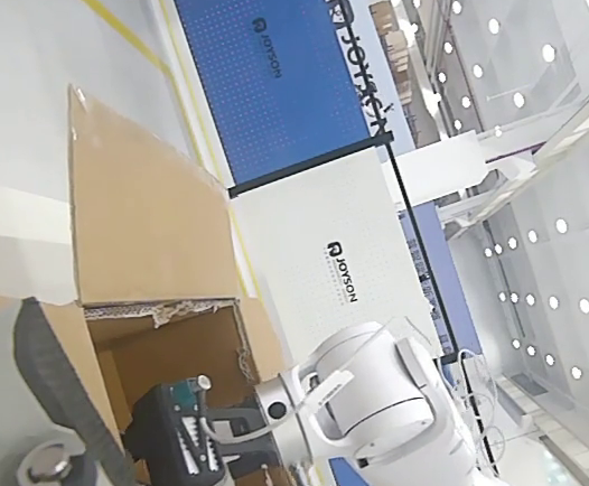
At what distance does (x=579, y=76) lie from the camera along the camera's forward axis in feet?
18.015

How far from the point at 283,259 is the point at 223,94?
108.1cm

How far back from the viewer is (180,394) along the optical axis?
334 mm

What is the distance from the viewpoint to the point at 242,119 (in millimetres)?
3468

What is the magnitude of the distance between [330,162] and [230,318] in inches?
109.15

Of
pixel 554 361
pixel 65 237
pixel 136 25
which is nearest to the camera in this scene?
pixel 65 237

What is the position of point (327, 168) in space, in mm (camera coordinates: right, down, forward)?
(201, -442, 3299)

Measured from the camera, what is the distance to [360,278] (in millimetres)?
3211

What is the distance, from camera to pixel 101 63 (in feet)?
8.389

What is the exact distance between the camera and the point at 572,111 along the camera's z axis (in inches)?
225.47

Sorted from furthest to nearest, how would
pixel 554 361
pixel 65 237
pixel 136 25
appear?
pixel 554 361 > pixel 136 25 > pixel 65 237

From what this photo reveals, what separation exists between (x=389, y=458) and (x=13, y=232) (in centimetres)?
40.3

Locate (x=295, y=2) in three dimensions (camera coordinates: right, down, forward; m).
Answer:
(0.011, -1.434, 3.421)

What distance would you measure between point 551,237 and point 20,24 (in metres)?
6.529

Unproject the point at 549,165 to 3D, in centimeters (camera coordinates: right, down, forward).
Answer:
(326.3, -102.5, 671.2)

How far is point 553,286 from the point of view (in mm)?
6794

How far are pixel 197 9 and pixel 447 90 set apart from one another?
4.384 m

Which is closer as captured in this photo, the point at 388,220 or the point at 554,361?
the point at 388,220

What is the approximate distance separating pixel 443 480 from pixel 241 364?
0.259m

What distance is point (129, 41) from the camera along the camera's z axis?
2.973 meters

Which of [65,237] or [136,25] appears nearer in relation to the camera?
[65,237]

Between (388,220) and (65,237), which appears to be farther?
(388,220)

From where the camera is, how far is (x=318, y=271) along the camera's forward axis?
10.769ft
